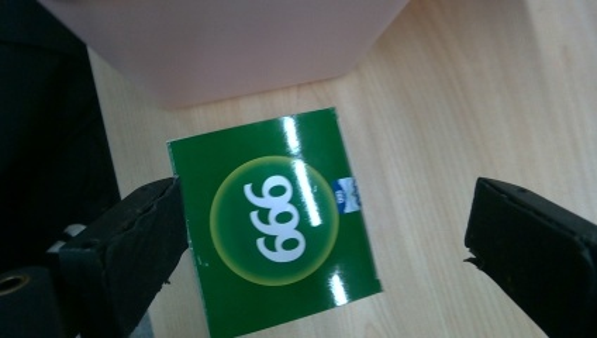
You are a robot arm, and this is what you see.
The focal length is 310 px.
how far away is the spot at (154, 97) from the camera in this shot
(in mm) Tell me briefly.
The distance between the lens and the spot at (154, 97) is 184mm.
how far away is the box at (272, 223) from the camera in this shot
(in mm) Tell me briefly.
The distance between the lens and the box at (272, 223) is 129mm.
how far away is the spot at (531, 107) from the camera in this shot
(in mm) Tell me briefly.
The distance between the lens and the spot at (531, 107) is 250mm.
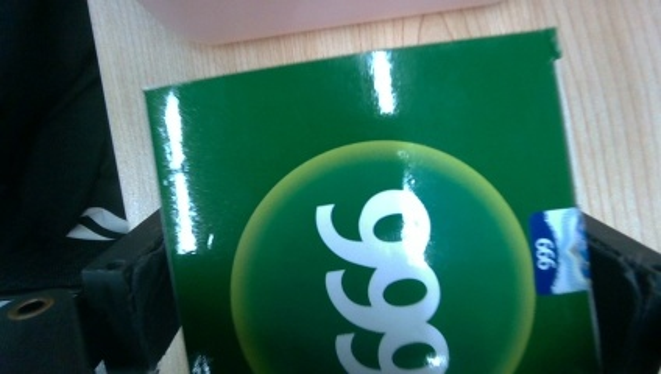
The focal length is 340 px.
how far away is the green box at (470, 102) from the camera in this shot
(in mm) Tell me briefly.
The distance between the lens and the green box at (470, 102) is 58mm.
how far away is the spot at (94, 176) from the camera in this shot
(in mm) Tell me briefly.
The distance between the lens and the spot at (94, 176) is 234mm.
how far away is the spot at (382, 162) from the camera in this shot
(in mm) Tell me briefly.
The distance between the lens and the spot at (382, 162) is 58mm.
